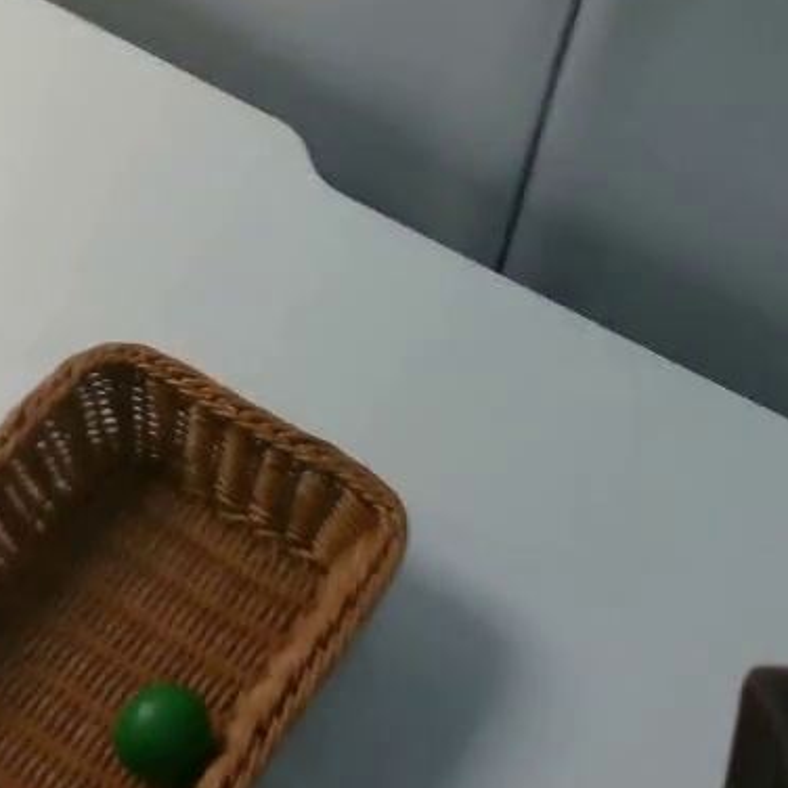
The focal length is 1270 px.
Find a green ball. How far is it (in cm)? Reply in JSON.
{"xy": [164, 738], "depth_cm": 53.6}
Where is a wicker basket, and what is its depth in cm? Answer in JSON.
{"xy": [141, 531], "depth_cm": 63.9}
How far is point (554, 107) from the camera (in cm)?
73.4
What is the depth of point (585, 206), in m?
0.772
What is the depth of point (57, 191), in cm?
75.9
